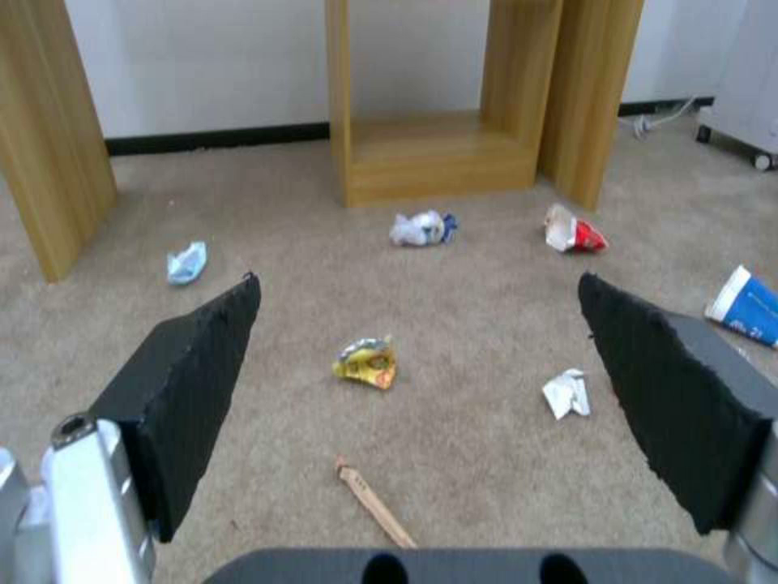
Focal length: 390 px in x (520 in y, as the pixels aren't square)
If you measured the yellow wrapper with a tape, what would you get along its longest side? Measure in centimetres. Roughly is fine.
about 11 centimeters
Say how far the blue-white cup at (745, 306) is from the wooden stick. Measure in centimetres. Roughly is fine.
about 74 centimeters
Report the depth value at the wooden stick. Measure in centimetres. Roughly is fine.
about 48 centimeters
